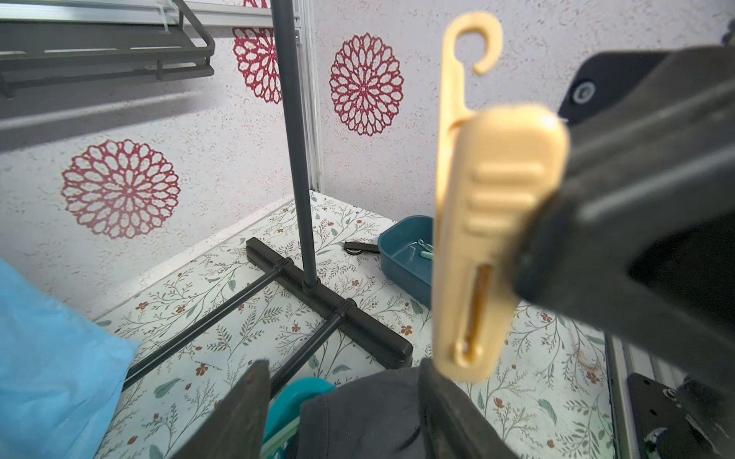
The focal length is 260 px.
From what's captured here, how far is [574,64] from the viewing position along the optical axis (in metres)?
0.402

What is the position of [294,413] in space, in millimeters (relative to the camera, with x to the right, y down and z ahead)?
(-18, 57, 84)

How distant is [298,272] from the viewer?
19.05 inches

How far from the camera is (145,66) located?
35.7 centimetres

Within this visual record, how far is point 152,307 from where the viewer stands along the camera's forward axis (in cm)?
46.0

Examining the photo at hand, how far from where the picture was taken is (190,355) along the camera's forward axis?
1.270ft

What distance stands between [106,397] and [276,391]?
19.7 cm

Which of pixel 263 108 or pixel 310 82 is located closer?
pixel 263 108

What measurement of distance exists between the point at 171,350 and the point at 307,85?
0.618 m

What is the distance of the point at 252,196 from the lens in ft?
2.123

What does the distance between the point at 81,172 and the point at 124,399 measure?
32.0cm

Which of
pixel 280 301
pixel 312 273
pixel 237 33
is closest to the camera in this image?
pixel 312 273

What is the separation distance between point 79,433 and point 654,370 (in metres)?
0.732

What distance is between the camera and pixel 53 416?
0.863 ft

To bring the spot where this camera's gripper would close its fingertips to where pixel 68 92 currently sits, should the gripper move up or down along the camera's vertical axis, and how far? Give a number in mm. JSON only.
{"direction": "up", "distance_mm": 228}

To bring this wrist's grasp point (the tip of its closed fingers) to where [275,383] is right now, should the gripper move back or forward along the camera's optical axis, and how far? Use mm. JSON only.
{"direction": "forward", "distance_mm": 229}

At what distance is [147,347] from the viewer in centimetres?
39.9

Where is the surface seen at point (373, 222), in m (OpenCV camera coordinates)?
(0.060, -0.011, 0.647)

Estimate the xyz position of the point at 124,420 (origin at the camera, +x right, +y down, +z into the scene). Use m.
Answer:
(-0.282, 0.227, 0.321)

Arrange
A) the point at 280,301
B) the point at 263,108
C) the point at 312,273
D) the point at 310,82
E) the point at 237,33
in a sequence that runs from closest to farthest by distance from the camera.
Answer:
1. the point at 312,273
2. the point at 280,301
3. the point at 237,33
4. the point at 263,108
5. the point at 310,82

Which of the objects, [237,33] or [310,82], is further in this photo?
[310,82]

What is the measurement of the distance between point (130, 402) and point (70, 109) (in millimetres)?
391

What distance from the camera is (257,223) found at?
0.664 metres

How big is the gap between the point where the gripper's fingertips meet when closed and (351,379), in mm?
295

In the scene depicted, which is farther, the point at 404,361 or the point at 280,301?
the point at 280,301

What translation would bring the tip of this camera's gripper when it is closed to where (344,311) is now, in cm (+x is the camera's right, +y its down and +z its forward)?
(-0.9, 7.3, 30.7)

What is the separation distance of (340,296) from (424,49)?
0.480 meters
